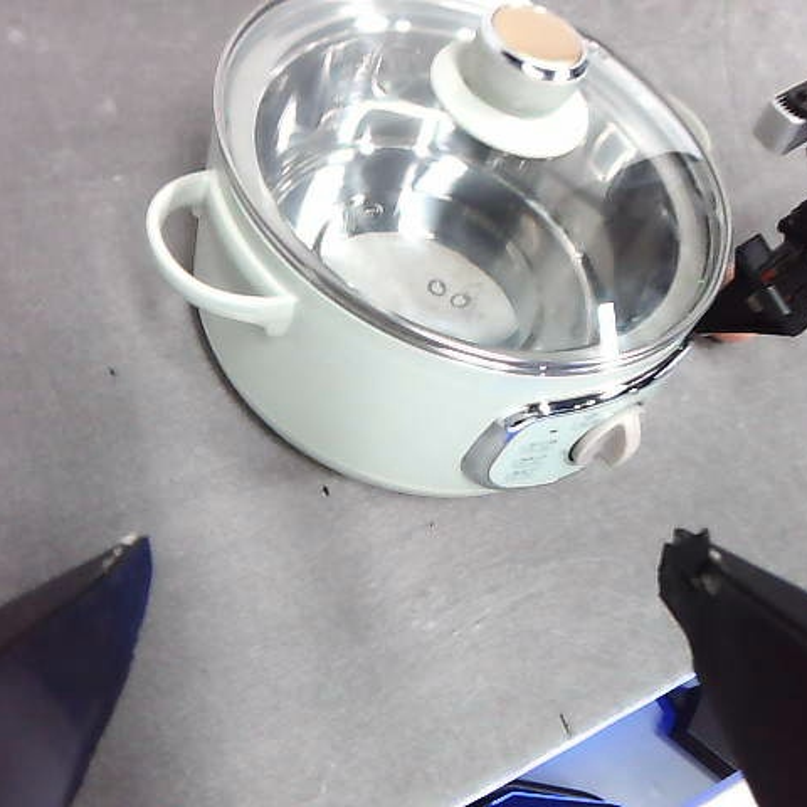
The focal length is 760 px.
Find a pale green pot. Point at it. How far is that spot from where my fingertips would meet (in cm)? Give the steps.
Where the fingertips would meet: pixel (410, 558), depth ≈ 13.3 cm
Pale green pot: pixel (350, 387), depth ≈ 30.9 cm
Ahead = object depth - fingertip depth = 30.9 - 13.3 = 17.6 cm
Right of the fingertips ≈ -2.4 cm
Down from the fingertips ≈ -3.4 cm
Straight-line distance = √(ahead² + right² + down²) = √(17.6² + (-2.4)² + (-3.4)²) = 18.1 cm
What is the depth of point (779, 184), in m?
0.632
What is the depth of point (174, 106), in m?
0.491
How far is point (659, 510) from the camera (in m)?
0.440
